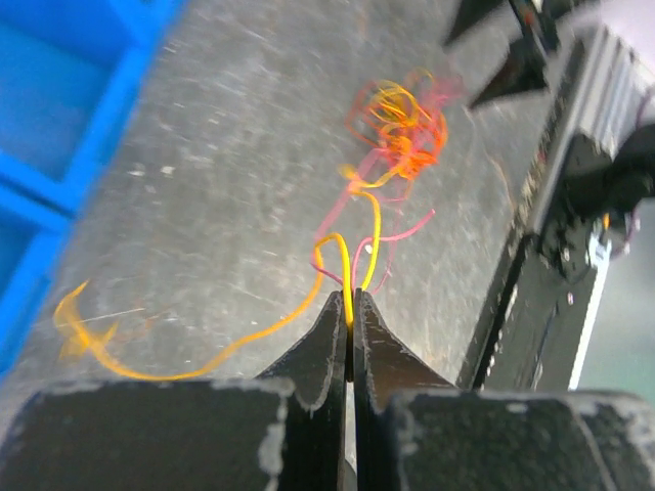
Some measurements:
[request] Estimate how far the surface at (137, 133) lies from the surface at (134, 131) in the physical scene.
[reply] Approximately 0.3 cm
[request] what is distance of the surface at (143, 335) to the camera
[reply] Approximately 37.2 cm
[request] How far apart, point to point, are the surface at (143, 335) and the surface at (26, 115)?
[reply] Approximately 20.2 cm
[request] Please report the distance between the lens and the surface at (52, 351).
[reply] Approximately 34.9 cm
